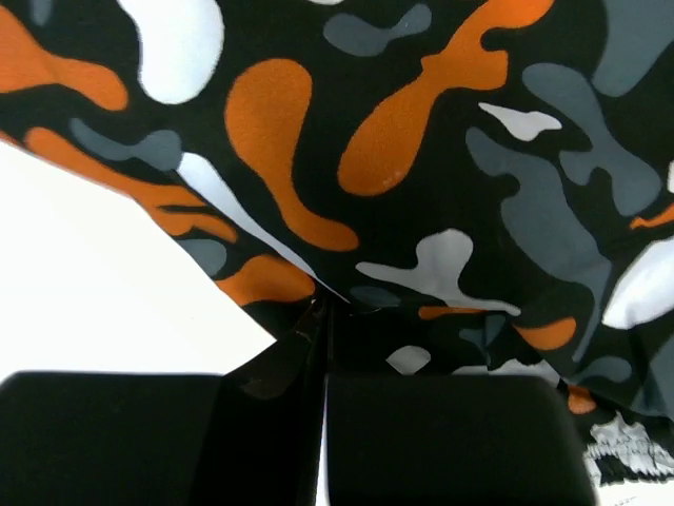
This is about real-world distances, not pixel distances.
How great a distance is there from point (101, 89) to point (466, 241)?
0.101 metres

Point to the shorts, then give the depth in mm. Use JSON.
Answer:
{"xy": [421, 137], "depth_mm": 100}

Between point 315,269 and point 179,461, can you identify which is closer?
point 179,461

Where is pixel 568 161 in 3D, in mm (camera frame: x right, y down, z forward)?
(57, -23, 105)

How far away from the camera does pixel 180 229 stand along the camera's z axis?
5.09 inches

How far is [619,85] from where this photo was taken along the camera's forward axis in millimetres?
102

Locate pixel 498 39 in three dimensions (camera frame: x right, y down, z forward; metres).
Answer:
(0.036, -0.050, 0.097)

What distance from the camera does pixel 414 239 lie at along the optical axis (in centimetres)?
11.1

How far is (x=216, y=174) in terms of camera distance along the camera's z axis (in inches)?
4.25

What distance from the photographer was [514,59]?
100mm

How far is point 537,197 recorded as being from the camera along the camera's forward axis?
0.105 meters

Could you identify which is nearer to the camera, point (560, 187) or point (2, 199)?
point (560, 187)

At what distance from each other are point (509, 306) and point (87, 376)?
0.110 metres

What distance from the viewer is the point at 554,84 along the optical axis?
10.2cm

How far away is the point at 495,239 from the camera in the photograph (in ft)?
0.357

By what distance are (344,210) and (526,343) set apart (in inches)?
2.88

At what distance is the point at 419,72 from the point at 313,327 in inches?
2.71

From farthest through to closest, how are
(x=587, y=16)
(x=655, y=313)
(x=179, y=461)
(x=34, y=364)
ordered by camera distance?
(x=34, y=364) > (x=655, y=313) > (x=587, y=16) > (x=179, y=461)
